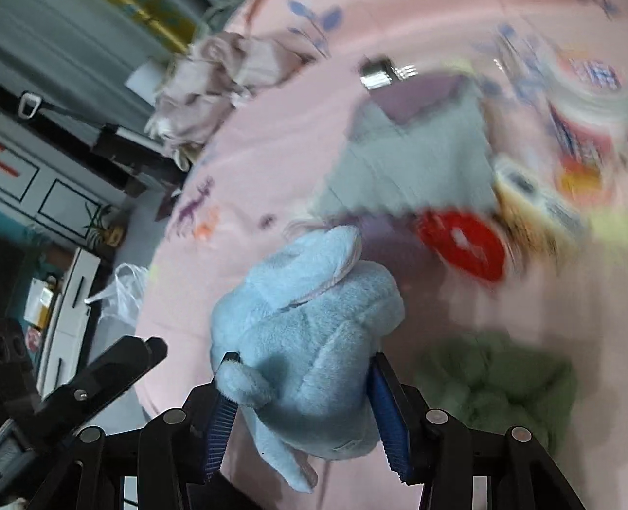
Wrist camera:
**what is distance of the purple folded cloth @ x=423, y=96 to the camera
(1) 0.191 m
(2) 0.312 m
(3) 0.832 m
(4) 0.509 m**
1

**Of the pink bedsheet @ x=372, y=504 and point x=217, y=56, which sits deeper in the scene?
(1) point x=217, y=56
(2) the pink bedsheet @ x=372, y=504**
1

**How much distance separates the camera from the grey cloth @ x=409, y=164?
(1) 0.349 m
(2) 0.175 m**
2

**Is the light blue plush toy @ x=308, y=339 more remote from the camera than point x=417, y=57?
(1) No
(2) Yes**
1

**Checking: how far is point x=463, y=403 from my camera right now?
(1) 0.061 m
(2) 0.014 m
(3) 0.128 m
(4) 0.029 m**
3

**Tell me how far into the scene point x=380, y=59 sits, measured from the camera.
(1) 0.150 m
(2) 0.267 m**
2

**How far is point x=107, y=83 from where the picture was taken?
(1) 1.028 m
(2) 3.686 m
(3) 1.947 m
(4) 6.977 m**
1

